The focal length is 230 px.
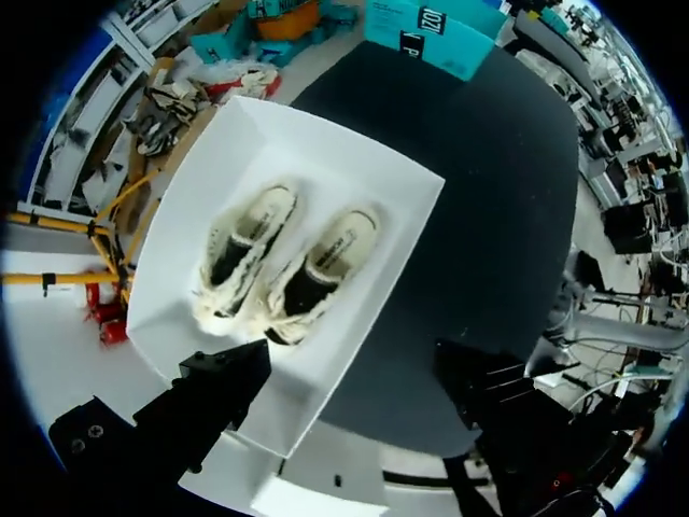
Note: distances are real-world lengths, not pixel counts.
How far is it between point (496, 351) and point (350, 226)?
0.35 m

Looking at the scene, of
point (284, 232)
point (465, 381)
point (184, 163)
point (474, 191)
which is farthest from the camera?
point (474, 191)

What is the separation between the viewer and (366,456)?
1.171ft

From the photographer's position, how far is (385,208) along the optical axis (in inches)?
13.59

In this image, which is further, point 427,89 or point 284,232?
point 427,89

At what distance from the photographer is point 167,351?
0.757 ft

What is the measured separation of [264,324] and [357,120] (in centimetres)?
37.0

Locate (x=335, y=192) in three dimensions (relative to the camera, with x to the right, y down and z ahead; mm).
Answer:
(-23, -113, 346)

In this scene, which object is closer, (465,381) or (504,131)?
(465,381)

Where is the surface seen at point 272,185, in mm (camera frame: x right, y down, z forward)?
(-120, -122, 326)

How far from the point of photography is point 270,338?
0.931 feet

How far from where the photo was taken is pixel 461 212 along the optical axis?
1.146 feet

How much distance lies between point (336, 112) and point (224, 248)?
0.31 meters

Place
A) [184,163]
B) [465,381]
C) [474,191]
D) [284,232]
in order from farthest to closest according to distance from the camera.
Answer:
[474,191], [284,232], [184,163], [465,381]

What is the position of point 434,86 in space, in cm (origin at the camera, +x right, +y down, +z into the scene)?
(18.3, -38.6, 35.8)

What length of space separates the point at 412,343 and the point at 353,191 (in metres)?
0.26

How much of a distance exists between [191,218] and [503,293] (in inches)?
21.10

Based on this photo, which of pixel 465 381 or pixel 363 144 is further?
pixel 363 144

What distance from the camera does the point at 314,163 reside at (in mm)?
341

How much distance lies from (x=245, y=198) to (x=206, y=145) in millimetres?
125

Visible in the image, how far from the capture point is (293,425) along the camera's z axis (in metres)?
0.26

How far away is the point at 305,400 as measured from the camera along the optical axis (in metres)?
0.33

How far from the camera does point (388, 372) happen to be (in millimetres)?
341
